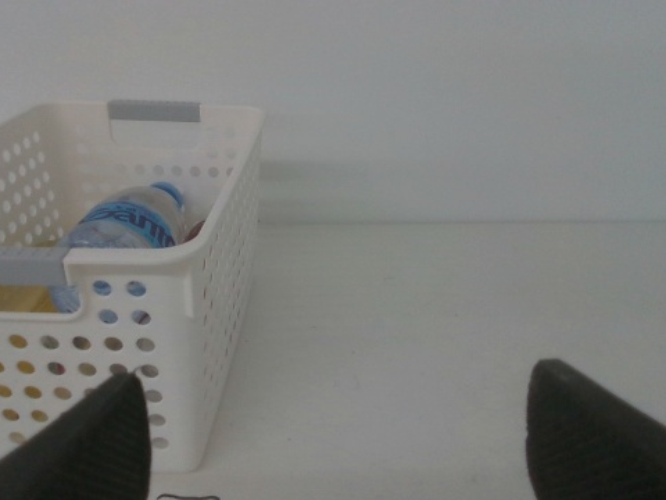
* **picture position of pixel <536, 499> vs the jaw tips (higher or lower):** lower
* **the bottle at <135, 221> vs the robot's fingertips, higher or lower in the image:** higher
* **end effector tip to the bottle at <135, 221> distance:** 29.6 cm
